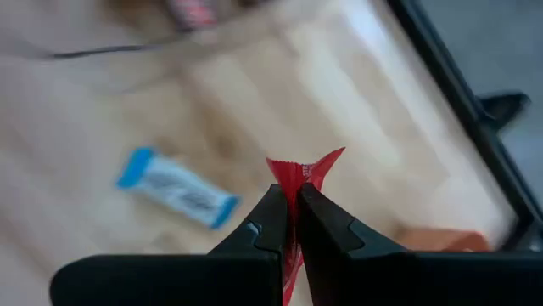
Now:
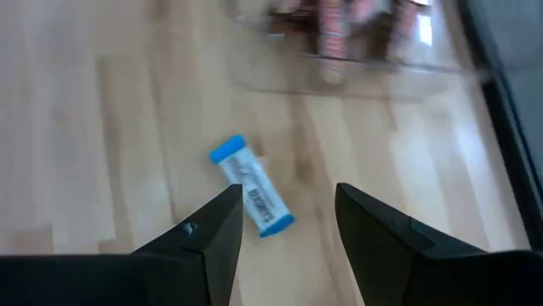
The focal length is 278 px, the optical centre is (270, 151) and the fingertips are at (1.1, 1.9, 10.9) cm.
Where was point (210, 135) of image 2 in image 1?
[109, 163]
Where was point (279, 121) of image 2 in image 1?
[176, 109]
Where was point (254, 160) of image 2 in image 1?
[170, 164]
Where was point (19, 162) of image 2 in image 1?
out of view
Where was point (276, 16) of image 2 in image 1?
out of view
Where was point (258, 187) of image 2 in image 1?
[188, 188]
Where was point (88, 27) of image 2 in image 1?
out of view
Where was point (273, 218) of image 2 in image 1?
[215, 209]
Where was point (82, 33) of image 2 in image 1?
out of view
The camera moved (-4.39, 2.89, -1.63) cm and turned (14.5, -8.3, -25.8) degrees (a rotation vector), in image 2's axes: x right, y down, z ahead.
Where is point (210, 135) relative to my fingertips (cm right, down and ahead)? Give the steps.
In image 1: (109, 163)
Lens distortion: small
Without the rotation = (109, 163) rotated by (-14.5, 8.3, 25.8) degrees = (151, 170)
Parallax in x = 151 − 210 = -59 px
Pixels from centre = 151 − 270 = -119 px
Depth = (focal length × move right − pixels from centre × move ahead) ÷ parallax = (278 × (-4.39) − (-119) × (-1.63)) ÷ (-59) = (-1220.42 − 193.97) ÷ (-59) = -1414.39 ÷ (-59) = 24.0 cm
Right of the camera = (x − centre x) × depth ÷ focal length = (210 − 270) × 24.0 ÷ 278 = -5.2 cm
Down from the camera = (y − centre y) × depth ÷ focal length = (135 − 151) × 24.0 ÷ 278 = -1.4 cm
Offset = (right, down, depth) − fingertips = (-5.2, -1.4, 24.0) − (1.1, 1.9, 10.9) = (-6.3, -3.3, 13.1) cm
Would the fingertips close on that exact spot? no
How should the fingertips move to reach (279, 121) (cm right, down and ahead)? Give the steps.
In image 1: (176, 109)
Lens distortion: small
Without the rotation = (176, 109) rotated by (-14.5, 8.3, 25.8) degrees = (230, 152)
Parallax in x = 230 − 279 = -49 px
Pixels from centre = 230 − 270 = -40 px
Depth = (focal length × move right − pixels from centre × move ahead) ÷ parallax = (278 × (-4.39) − (-40) × (-1.63)) ÷ (-49) = (-1220.42 − 65.2) ÷ (-49) = -1285.62 ÷ (-49) = 26.2 cm
Right of the camera = (x − centre x) × depth ÷ focal length = (279 − 270) × 26.2 ÷ 278 = 0.8 cm
Down from the camera = (y − centre y) × depth ÷ focal length = (121 − 151) × 26.2 ÷ 278 = -2.8 cm
Offset = (right, down, depth) − fingertips = (0.8, -2.8, 26.2) − (1.1, 1.9, 10.9) = (-0.3, -4.7, 15.3) cm
Would the fingertips close on that exact spot? no
